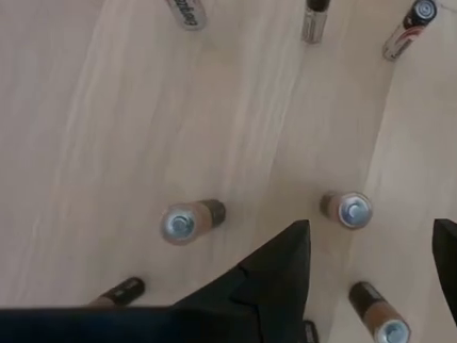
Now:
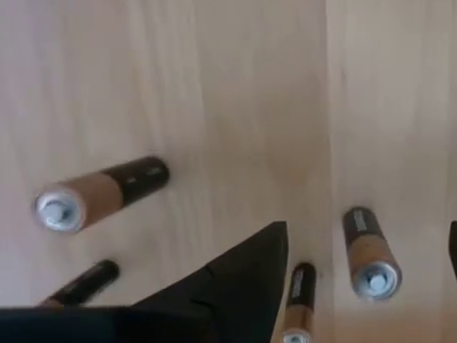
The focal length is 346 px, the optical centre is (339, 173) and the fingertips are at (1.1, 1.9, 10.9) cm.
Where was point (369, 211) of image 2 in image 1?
[373, 287]
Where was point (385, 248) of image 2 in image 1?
[400, 313]
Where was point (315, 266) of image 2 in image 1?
[317, 326]
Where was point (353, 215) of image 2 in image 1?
[363, 287]
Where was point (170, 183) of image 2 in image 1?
[223, 225]
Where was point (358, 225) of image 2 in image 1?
[372, 294]
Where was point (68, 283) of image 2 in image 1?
[113, 290]
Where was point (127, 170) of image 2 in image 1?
[213, 206]
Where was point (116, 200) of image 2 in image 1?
[209, 224]
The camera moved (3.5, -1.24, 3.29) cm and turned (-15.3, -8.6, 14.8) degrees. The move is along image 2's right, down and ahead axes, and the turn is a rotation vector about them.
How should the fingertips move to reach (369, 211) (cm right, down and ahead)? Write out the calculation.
In image 1: (373, 287)
Lens distortion: small
Corrected for the turn = (373, 287) rotated by (15.3, 8.6, -14.8) degrees = (440, 175)
Disparity in x = 440 − 369 = 71 px
Pixels from centre = 440 − 339 = 101 px
Depth = (focal length × move right − pixels from centre × move ahead) / disparity = (346 × 3.5 − 101 × 3.29) / 71 = (1211 − 332.29) / 71 = 878.71 / 71 = 12.4 cm
Right of the camera = (x − centre x) × depth / focal length = (369 − 339) × 12.4 / 346 = 1.1 cm
Down from the camera = (y − centre y) × depth / focal length = (211 − 173) × 12.4 / 346 = 1.4 cm
From the fingertips = (right, down, depth) − fingertips = (1.1, 1.4, 12.4) − (1.1, 1.9, 10.9) = (0.0, -0.5, 1.5) cm
Between the fingers? no
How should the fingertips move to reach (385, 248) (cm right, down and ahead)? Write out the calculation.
In image 1: (400, 313)
Lens distortion: small
Corrected for the turn = (400, 313) rotated by (15.3, 8.6, -14.8) degrees = (471, 192)
Disparity in x = 471 − 385 = 86 px
Pixels from centre = 471 − 339 = 132 px
Depth = (focal length × move right − pixels from centre × move ahead) / disparity = (346 × 3.5 − 132 × 3.29) / 86 = (1211 − 434.28) / 86 = 776.72 / 86 = 9.0 cm
Right of the camera = (x − centre x) × depth / focal length = (385 − 339) × 9.0 / 346 = 1.2 cm
Down from the camera = (y − centre y) × depth / focal length = (248 − 173) × 9.0 / 346 = 2.0 cm
From the fingertips = (right, down, depth) − fingertips = (1.2, 2.0, 9.0) − (1.1, 1.9, 10.9) = (0.1, 0.1, -1.9) cm
Between the fingers? yes
